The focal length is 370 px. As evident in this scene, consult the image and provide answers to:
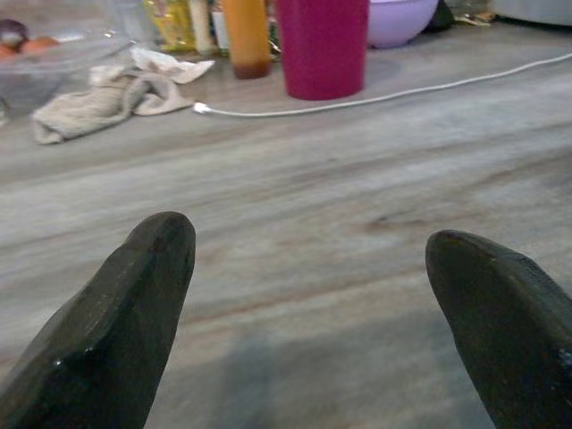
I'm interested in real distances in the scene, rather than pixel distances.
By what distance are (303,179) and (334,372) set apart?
5.43 inches

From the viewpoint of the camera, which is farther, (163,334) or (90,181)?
(90,181)

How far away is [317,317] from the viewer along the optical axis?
5.68 inches

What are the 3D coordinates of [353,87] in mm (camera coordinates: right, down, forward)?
(63, -126, 360)

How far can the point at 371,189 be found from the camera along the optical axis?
0.722ft

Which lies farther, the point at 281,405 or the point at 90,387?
the point at 281,405

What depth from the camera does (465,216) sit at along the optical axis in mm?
188

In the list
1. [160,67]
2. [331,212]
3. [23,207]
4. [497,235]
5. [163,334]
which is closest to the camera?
[163,334]

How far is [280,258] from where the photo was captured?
0.18 meters

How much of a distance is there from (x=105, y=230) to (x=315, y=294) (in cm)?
13.4

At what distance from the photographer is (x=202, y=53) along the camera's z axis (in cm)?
59.5

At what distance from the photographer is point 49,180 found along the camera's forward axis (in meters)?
0.28

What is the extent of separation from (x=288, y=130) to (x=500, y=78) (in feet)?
0.73

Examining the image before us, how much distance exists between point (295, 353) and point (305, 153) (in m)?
0.17

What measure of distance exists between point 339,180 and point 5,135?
0.35 meters

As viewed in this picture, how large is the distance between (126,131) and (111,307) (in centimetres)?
32.2

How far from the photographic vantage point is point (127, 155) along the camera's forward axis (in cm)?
29.8

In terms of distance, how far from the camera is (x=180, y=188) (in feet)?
0.81

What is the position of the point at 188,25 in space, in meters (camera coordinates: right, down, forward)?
(-0.163, -0.303, 0.580)

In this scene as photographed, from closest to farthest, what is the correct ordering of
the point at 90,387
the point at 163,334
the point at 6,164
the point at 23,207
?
the point at 90,387
the point at 163,334
the point at 23,207
the point at 6,164

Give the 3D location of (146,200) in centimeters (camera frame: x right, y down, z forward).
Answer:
(-9.3, -0.9, 23.6)

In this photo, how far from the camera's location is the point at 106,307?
0.06 metres

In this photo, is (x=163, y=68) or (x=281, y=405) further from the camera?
(x=163, y=68)
